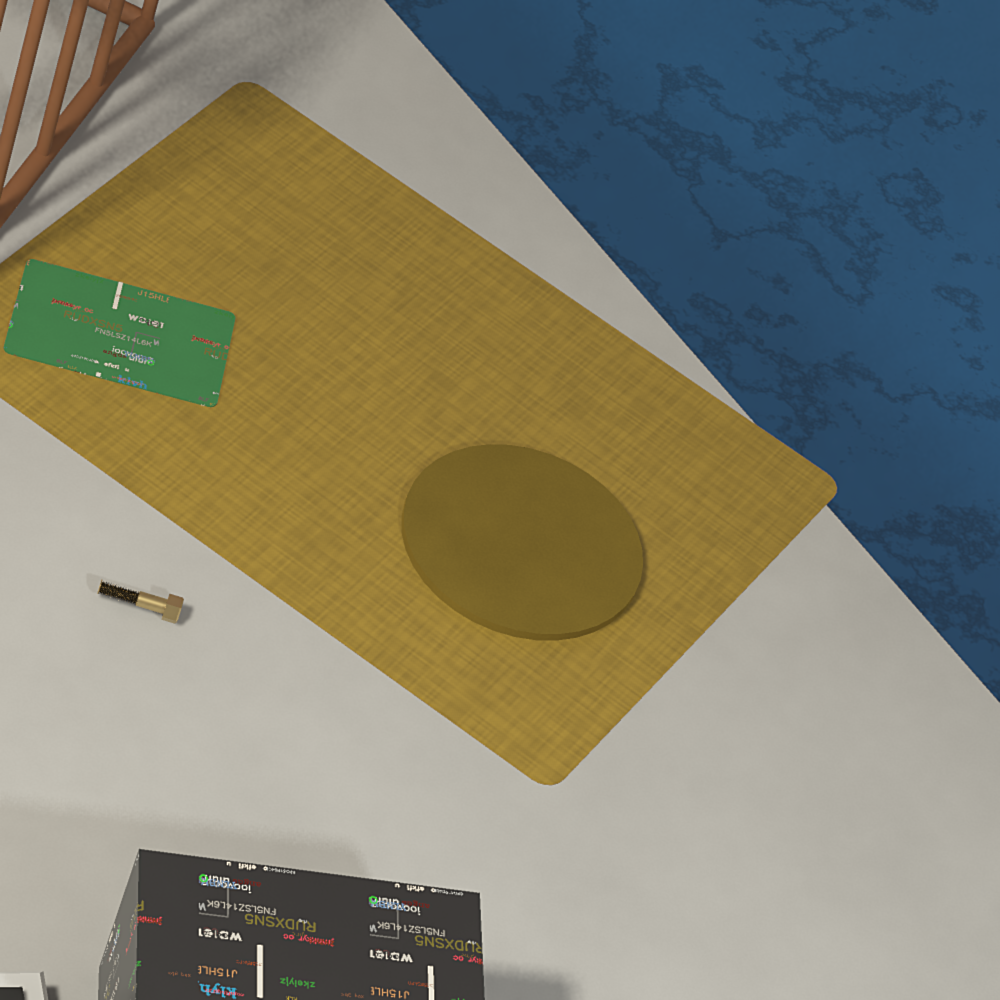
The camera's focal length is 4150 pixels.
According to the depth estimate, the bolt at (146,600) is 154 centimetres from the camera.
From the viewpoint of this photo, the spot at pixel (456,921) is 140 centimetres away.
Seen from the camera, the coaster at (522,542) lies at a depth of 162 centimetres.
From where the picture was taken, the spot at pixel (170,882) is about 138 centimetres away.
